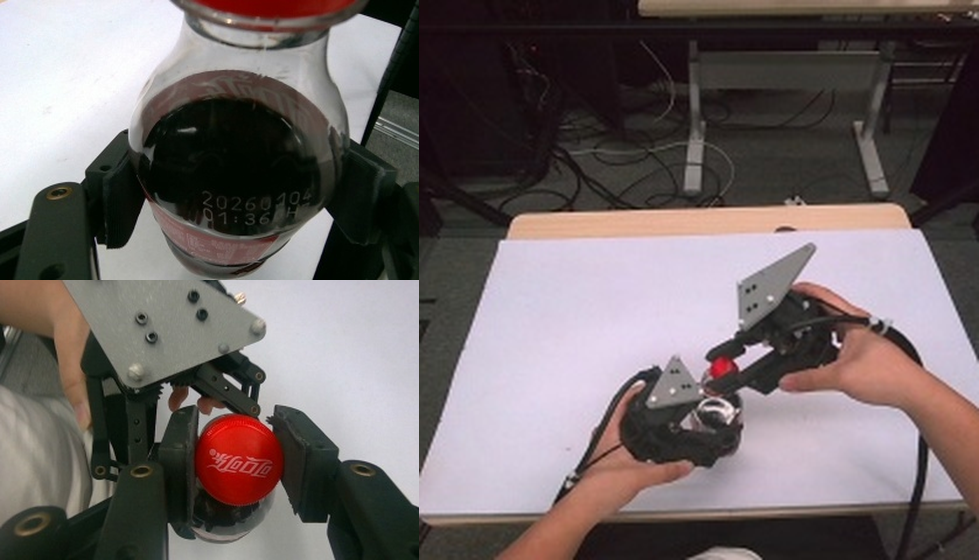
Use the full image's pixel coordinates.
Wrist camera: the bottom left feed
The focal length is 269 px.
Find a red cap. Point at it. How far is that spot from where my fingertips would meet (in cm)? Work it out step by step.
Where the fingertips would meet: at (232, 427), depth ≈ 11.2 cm
Red cap: at (238, 458), depth ≈ 8.7 cm
Forward = object depth - fingertip depth = 8.7 - 11.2 = -2.5 cm
Right of the fingertips ≈ 0.0 cm
Down from the fingertips ≈ 0.9 cm
Straight-line distance = √(forward² + right² + down²) = √((-2.5)² + 0.0² + 0.9²) = 2.7 cm
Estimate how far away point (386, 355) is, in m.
0.37
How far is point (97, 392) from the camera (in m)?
0.14
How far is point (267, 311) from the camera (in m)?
0.42
